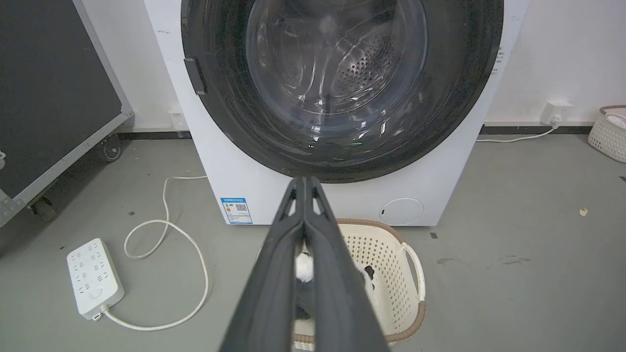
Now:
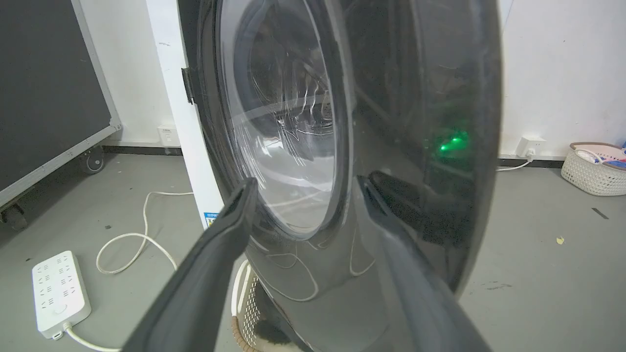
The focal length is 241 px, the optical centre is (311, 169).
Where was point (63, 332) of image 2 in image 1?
[102, 314]
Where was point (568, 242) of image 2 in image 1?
[591, 213]
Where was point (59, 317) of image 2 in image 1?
[97, 300]
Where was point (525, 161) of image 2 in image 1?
[550, 128]
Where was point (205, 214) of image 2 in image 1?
[222, 199]
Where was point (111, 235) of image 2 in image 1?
[136, 222]
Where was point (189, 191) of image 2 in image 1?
[203, 175]
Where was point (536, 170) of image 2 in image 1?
[561, 137]
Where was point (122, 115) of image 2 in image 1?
[132, 101]
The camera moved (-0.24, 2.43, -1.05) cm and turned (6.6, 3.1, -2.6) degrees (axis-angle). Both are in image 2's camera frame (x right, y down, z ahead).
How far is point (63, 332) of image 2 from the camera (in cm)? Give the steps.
In image 1: (102, 314)
Lens distortion: too large to triangulate
Depth by eye ≈ 49.0 cm
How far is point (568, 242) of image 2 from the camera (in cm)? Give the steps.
In image 1: (591, 213)
Lens distortion: too large to triangulate
Depth by eye ≈ 73.2 cm
